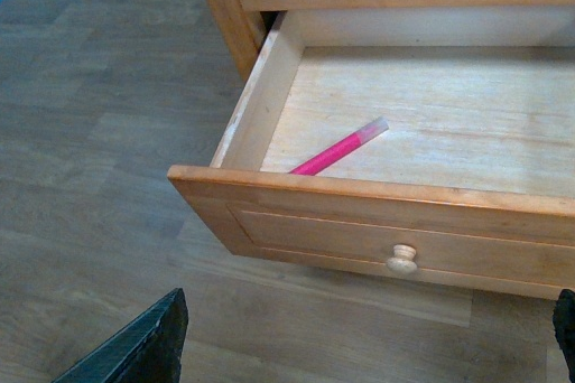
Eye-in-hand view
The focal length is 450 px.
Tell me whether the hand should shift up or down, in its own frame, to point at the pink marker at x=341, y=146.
Down
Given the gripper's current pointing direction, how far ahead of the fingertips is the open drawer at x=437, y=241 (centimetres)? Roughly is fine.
About 20 cm
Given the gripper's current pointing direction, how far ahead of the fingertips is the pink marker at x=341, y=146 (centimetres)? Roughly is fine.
About 34 cm
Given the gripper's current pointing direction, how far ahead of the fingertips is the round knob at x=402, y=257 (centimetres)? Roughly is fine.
About 21 cm
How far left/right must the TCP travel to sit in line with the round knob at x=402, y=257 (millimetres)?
Right 53 mm
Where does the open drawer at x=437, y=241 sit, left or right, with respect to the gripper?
Right
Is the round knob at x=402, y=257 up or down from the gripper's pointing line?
Down
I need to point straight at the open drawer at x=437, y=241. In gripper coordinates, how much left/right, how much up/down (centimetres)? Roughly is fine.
Right 7 cm and down 12 cm
